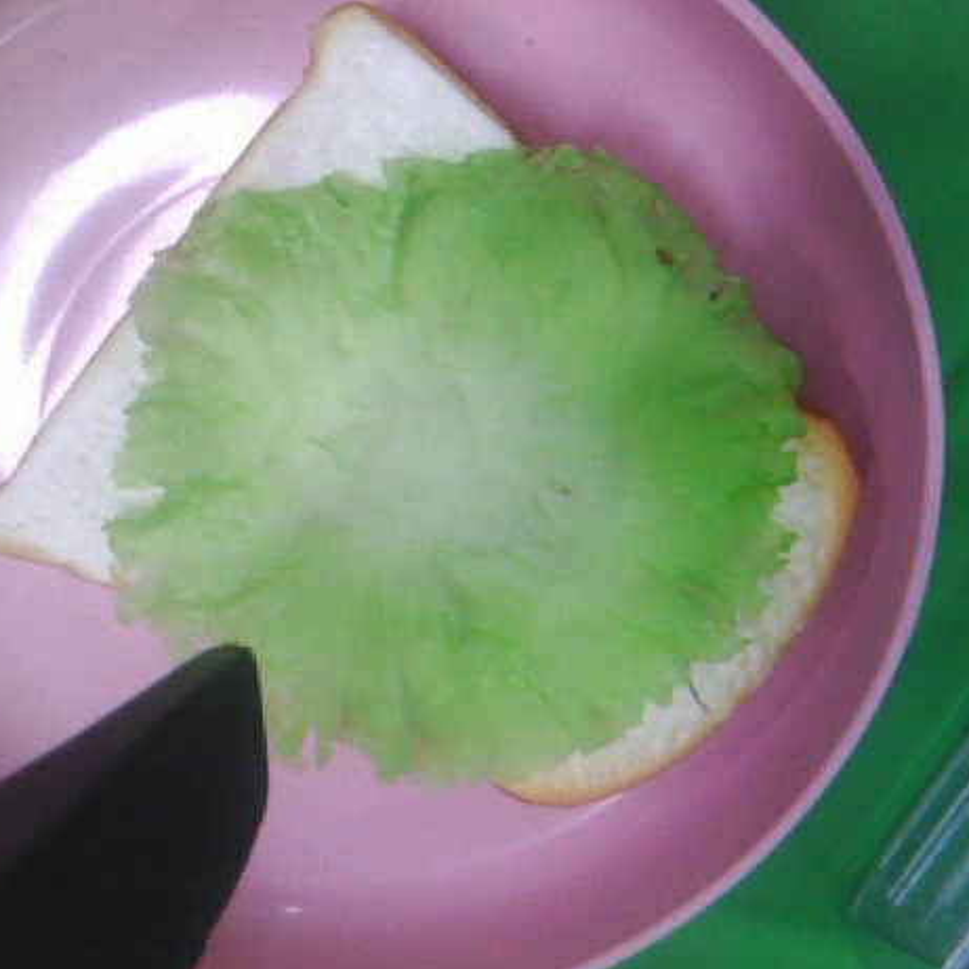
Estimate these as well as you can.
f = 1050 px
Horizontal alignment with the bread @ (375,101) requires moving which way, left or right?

Hmm, left.

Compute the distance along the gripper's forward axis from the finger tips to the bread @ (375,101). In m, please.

Approx. 0.069 m.

